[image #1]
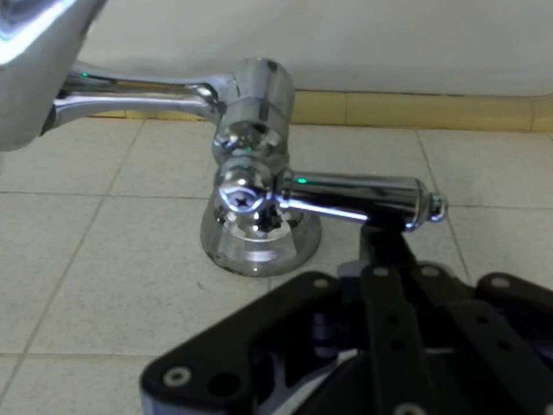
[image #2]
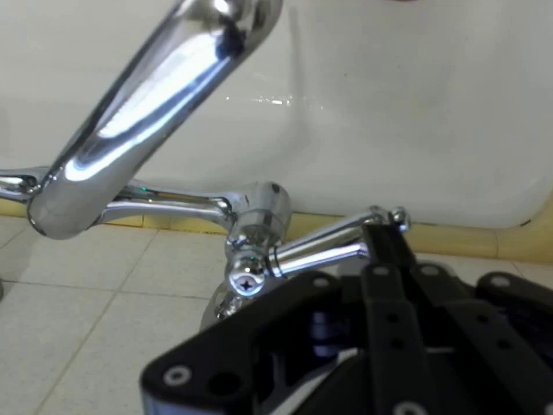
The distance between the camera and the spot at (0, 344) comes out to 263 mm.
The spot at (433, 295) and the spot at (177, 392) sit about 69 mm from each other.
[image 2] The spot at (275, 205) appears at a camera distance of 234 mm.
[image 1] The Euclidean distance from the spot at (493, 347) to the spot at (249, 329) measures 53 mm.
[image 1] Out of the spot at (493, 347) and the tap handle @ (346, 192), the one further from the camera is the tap handle @ (346, 192).
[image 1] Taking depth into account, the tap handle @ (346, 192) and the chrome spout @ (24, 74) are 106 mm apart.
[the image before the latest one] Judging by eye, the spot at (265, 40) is 327 mm from the camera.
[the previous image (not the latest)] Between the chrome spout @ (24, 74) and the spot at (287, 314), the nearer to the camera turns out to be the spot at (287, 314).
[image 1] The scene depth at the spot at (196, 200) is 280 mm.
